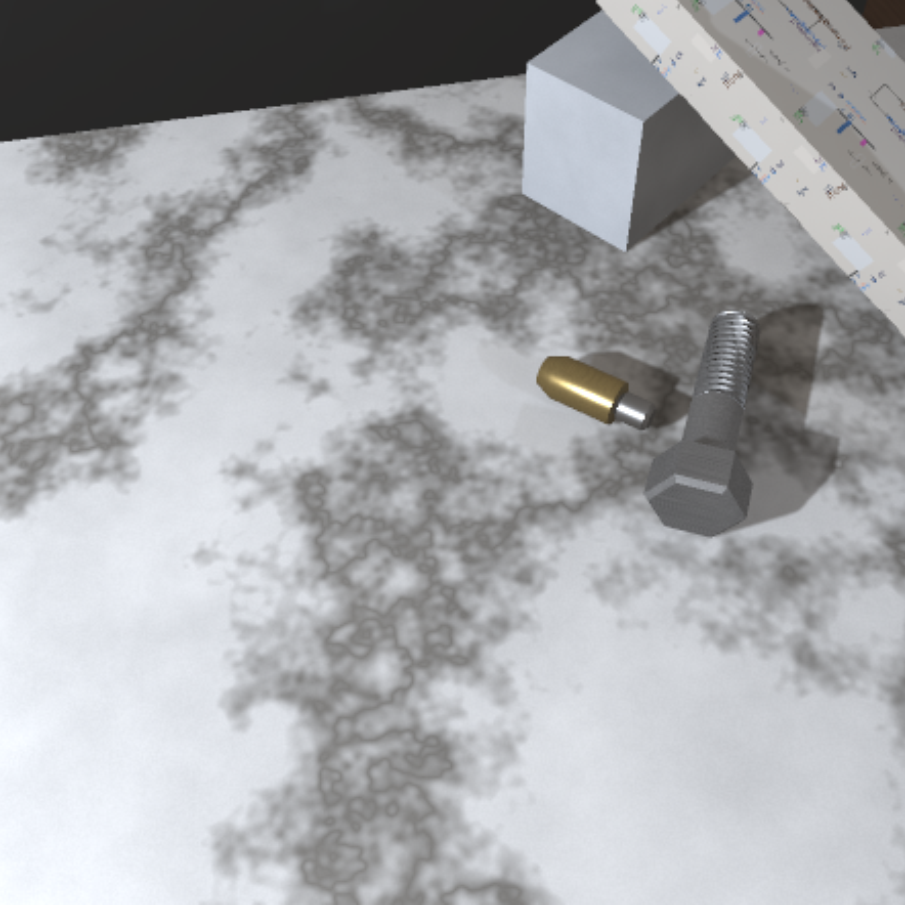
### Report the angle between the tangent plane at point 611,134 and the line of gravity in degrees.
approximately 0°

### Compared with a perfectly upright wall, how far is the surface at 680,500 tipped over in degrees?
approximately 0°

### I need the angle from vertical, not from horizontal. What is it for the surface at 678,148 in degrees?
approximately 0°

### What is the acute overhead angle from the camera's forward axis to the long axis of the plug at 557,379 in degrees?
approximately 57°

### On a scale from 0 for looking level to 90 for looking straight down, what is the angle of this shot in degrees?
approximately 53°

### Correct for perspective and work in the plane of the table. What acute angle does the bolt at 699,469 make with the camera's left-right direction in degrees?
approximately 72°

